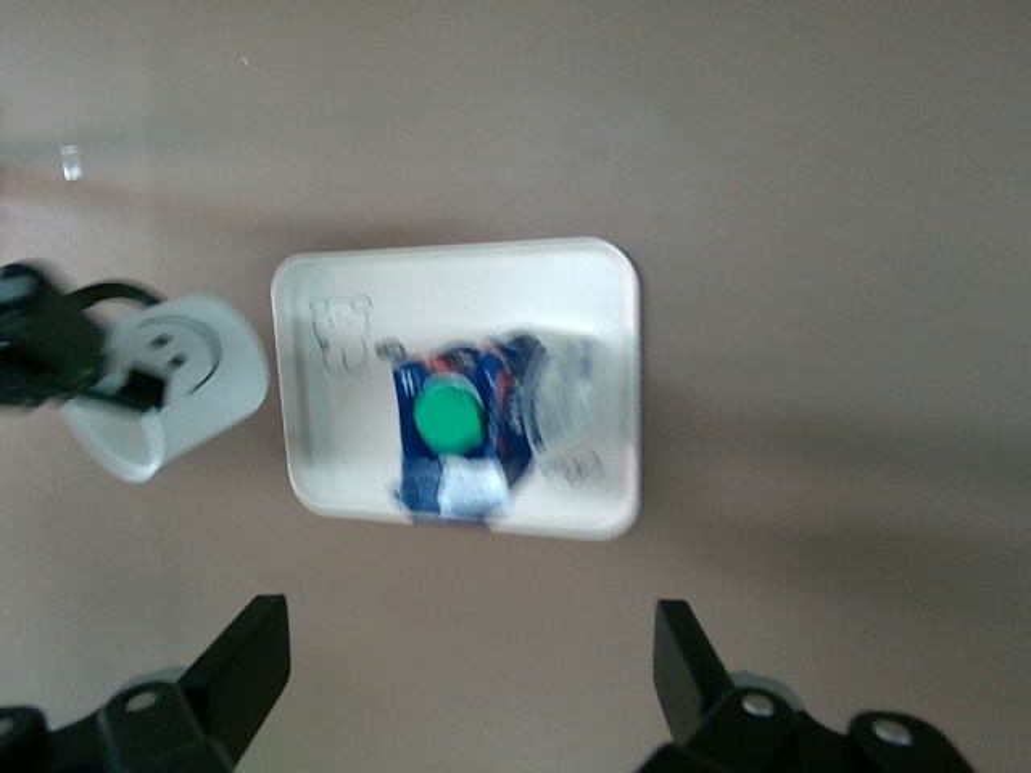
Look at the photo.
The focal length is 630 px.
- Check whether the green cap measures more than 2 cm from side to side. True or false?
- True.
